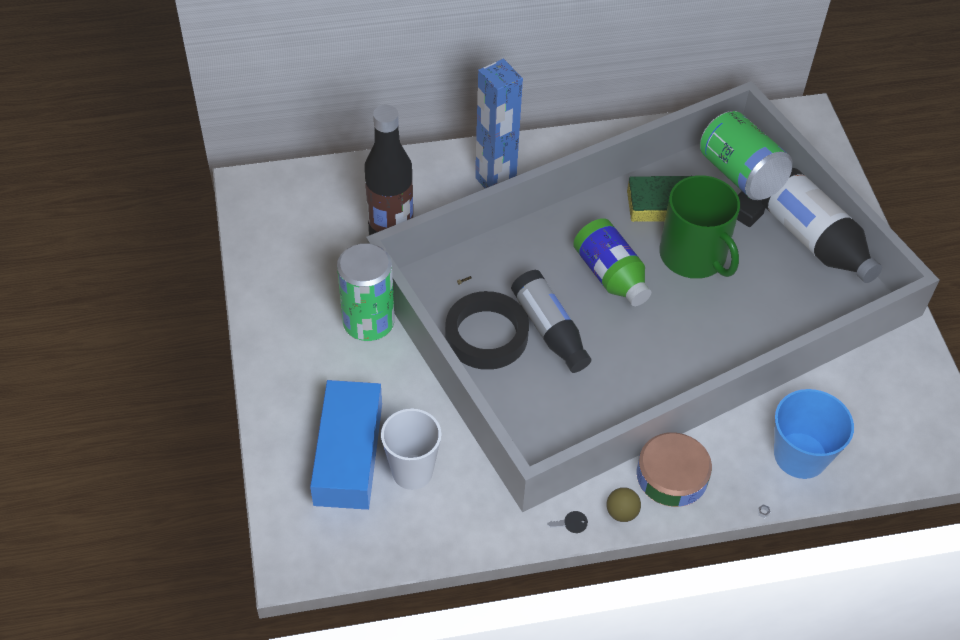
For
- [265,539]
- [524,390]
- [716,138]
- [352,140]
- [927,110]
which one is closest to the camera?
[265,539]

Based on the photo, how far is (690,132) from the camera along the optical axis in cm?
190.3

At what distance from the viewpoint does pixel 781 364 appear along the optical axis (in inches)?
64.96

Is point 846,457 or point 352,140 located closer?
point 846,457

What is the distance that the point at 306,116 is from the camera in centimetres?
196.0

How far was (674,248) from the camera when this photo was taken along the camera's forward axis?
1764mm

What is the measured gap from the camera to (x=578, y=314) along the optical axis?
5.748ft

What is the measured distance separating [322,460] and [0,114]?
5.406 feet

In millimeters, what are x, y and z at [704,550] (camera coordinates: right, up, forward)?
(379, -389, 2301)

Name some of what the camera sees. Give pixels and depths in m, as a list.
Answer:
- can (674, 469): 1.583 m
- box (347, 445): 1.579 m

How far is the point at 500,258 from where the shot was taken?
5.917 feet

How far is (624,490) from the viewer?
156.2 centimetres

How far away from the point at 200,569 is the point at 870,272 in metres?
1.20

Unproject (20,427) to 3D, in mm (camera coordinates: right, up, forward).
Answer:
(-813, -190, 2414)

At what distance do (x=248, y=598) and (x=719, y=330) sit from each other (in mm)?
950

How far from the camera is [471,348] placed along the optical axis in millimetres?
1688

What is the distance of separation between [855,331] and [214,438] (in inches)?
47.01

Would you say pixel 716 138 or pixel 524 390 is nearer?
pixel 524 390
